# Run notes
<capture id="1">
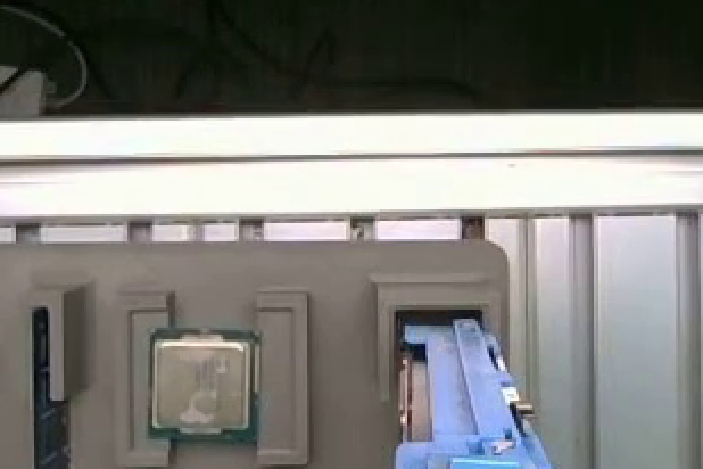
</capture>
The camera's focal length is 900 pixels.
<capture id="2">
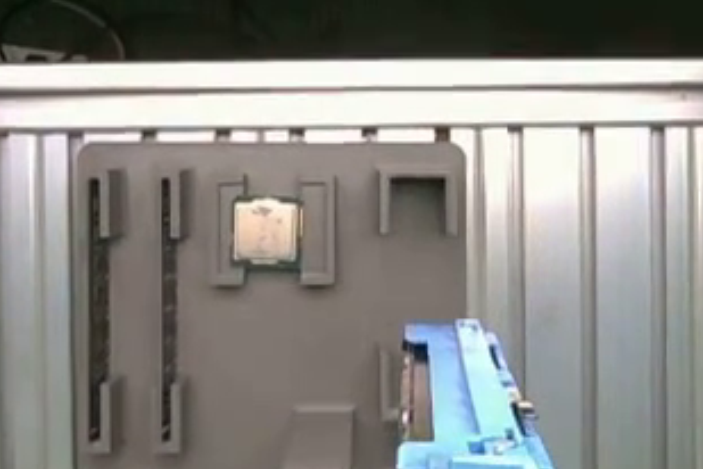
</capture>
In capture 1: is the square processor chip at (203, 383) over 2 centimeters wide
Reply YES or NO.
YES
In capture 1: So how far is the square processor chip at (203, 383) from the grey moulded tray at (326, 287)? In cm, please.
5 centimeters
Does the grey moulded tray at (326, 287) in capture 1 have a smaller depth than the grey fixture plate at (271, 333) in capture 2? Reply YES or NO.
YES
